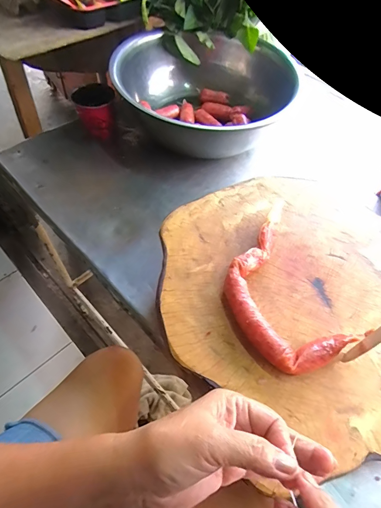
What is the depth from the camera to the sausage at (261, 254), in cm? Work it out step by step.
Opposite edges: (260, 227), (335, 357)
Actual size parallel to the image plane ≈ 18.6 cm
Size in the image = √((335 - 260)² + (357 - 227)²) = 150 px
Focal length ≈ 330 px
Depth = focal length · actual size / size in the image = 330 · 18.6 / 150 = 40.9 cm
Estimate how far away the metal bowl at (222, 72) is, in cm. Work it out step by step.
Opposite edges: (109, 78), (299, 93)
Actual size parallel to the image plane ≈ 40.6 cm
Size in the image = √((299 - 109)² + (93 - 78)²) = 191 px
Depth = focal length · actual size / size in the image = 330 · 40.6 / 191 = 70.1 cm
